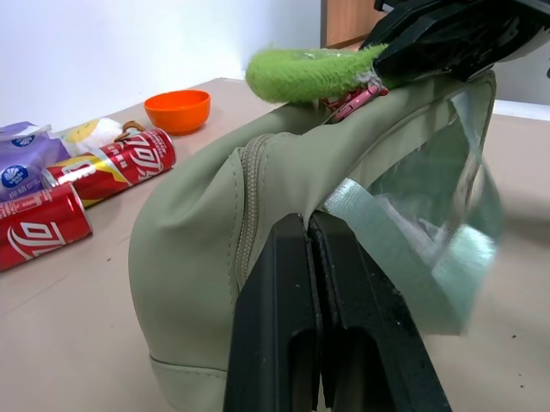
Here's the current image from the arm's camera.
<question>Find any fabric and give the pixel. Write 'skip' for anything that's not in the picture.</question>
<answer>(198, 231)</answer>
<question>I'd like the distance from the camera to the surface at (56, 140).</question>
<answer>about 391 millimetres</answer>
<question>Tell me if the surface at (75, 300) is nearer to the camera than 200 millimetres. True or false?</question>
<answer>false</answer>
